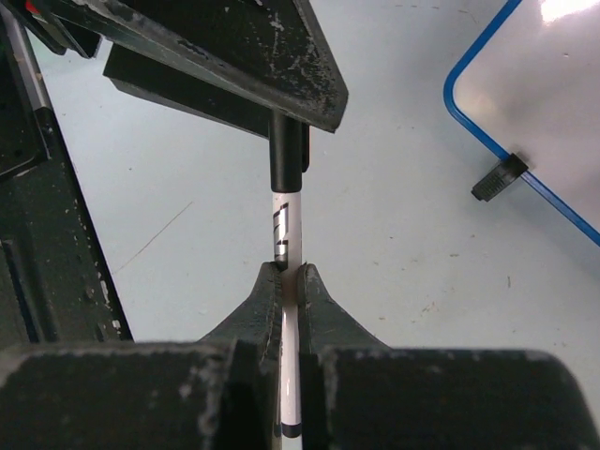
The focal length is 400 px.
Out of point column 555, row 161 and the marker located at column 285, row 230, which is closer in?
the marker located at column 285, row 230
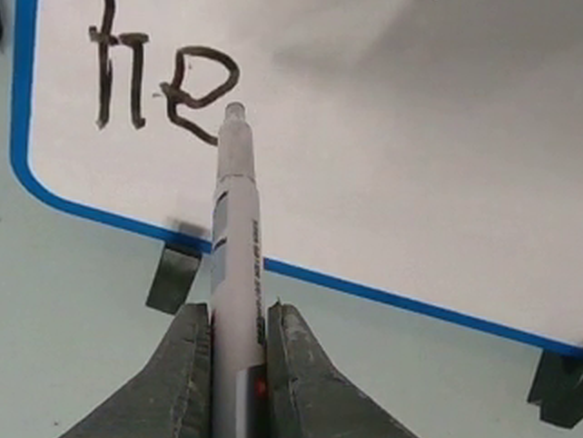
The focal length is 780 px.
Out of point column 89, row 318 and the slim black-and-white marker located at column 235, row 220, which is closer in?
the slim black-and-white marker located at column 235, row 220
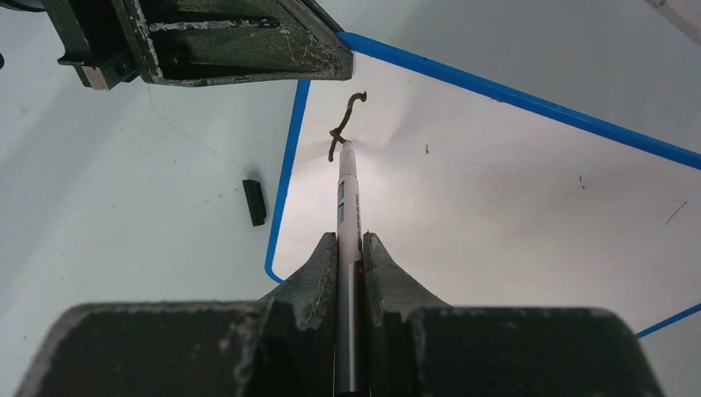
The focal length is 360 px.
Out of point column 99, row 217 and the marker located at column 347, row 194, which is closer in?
the marker located at column 347, row 194
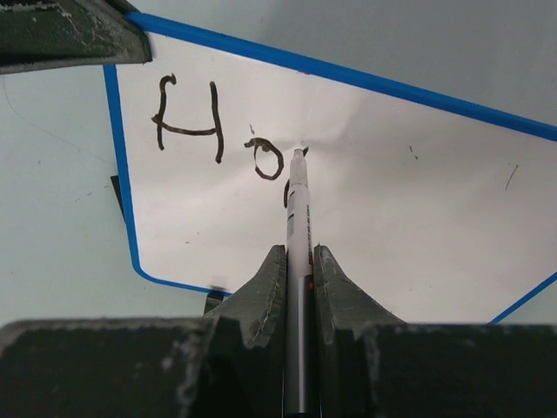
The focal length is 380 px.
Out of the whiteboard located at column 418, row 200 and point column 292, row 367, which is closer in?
point column 292, row 367
